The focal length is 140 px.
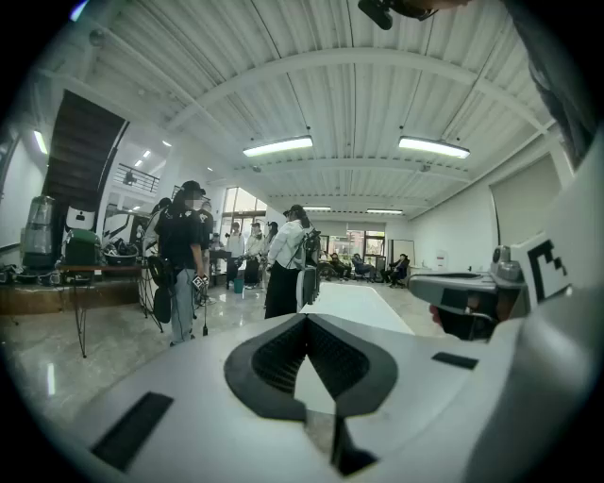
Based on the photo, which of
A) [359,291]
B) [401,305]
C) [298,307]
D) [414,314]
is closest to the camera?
[298,307]

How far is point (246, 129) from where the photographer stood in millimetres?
1959

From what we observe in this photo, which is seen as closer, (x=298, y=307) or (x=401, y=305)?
(x=298, y=307)

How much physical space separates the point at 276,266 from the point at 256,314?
3.663 feet

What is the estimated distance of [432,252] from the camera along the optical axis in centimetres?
362.5

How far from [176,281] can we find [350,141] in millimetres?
3045

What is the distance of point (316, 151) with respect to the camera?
8.185ft

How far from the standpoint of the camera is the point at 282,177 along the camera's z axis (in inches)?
143.74

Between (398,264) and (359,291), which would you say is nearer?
(359,291)

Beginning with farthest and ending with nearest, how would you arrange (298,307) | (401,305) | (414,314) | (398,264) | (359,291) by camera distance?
1. (398,264)
2. (401,305)
3. (414,314)
4. (359,291)
5. (298,307)

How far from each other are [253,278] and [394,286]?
4.711 metres

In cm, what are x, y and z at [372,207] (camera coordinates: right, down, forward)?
(230.7, -121.0, 454.0)

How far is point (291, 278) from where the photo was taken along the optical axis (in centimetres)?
142.0

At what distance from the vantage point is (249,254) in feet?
10.789

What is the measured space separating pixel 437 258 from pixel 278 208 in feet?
17.920

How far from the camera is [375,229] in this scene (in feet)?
16.843

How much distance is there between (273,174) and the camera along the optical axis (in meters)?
3.516

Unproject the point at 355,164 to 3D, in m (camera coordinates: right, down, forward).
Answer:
(1.002, -1.547, 2.541)

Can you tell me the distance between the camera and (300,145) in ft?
6.421

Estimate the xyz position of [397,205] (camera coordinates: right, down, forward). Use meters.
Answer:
(2.984, -1.197, 4.037)

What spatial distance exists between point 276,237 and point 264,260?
67.76 inches

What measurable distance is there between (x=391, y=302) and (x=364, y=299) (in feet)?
7.282

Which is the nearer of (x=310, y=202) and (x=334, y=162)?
(x=334, y=162)
